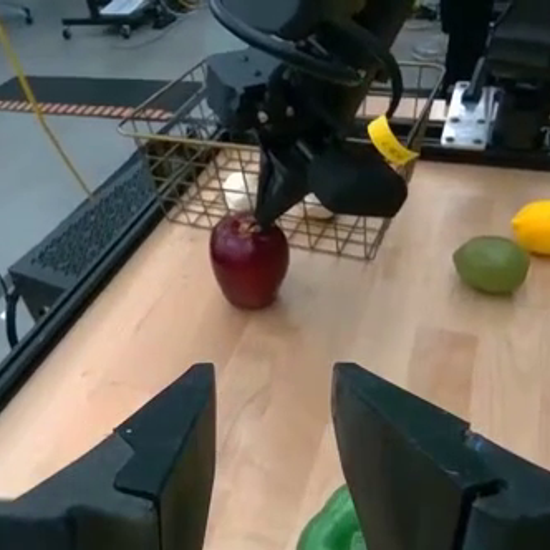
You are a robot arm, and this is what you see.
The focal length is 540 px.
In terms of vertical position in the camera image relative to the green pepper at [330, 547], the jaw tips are further up.
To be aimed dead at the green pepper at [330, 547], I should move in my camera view down.
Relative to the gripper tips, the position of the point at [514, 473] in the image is lower.
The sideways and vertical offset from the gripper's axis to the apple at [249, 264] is 0.8 cm right and 6.7 cm down.
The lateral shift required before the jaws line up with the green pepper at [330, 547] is 4.0 cm right.
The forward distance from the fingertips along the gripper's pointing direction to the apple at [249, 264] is 33.8 cm.
